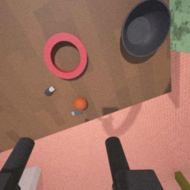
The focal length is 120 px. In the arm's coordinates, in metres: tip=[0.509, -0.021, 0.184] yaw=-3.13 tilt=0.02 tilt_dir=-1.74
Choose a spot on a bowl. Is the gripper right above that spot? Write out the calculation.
Bowl: at (146, 27)
Where the gripper would land: (78, 69)
Error right in the image ≈ 0.168 m
Error up in the image ≈ 0.098 m
Image right, in the arm's axes = (cos(yaw), sin(yaw)) = (cos(-3.13), sin(-3.13)) = (-1.000, -0.012)
Image up, in the arm's axes = (-sin(yaw), cos(yaw)) = (0.012, -1.000)
Move = error right × image right + error up × image up = 0.168 × (-1.000, -0.012) + 0.098 × (0.012, -1.000) = (-0.167, -0.100) m
Goal = tip + move = (0.509, -0.021) + (-0.167, -0.100) = (0.342, -0.121) m
Distance to move = √((-0.167)² + (-0.100)²) = 0.195 m
Lined up (within 0.02 m)? 0.195 ≥ 0.02, so no
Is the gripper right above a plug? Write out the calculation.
Plug: at (49, 91)
Where the gripper would land: (78, 69)
Error right in the image ≈ -0.089 m
Error up in the image ≈ -0.069 m
Image right, in the arm's axes = (cos(yaw), sin(yaw)) = (cos(-3.13), sin(-3.13)) = (-1.000, -0.012)
Image up, in the arm's axes = (-sin(yaw), cos(yaw)) = (0.012, -1.000)
Move = error right × image right + error up × image up = -0.089 × (-1.000, -0.012) + (-0.069) × (0.012, -1.000) = (0.088, 0.070) m
Goal = tip + move = (0.509, -0.021) + (0.088, 0.070) = (0.597, 0.049) m
Distance to move = √(0.088² + 0.070²) = 0.112 m
Lined up (within 0.02 m)? 0.112 ≥ 0.02, so no
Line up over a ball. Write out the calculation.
Ball: at (80, 103)
Where the gripper would land: (78, 69)
Error right in the image ≈ 0.005 m
Error up in the image ≈ -0.098 m
Image right, in the arm's axes = (cos(yaw), sin(yaw)) = (cos(-3.13), sin(-3.13)) = (-1.000, -0.012)
Image up, in the arm's axes = (-sin(yaw), cos(yaw)) = (0.012, -1.000)
Move = error right × image right + error up × image up = 0.005 × (-1.000, -0.012) + (-0.098) × (0.012, -1.000) = (-0.006, 0.098) m
Goal = tip + move = (0.509, -0.021) + (-0.006, 0.098) = (0.503, 0.077) m
Distance to move = √((-0.006)² + 0.098²) = 0.098 m
Already lined up (within 0.02 m)? 0.098 ≥ 0.02, so no
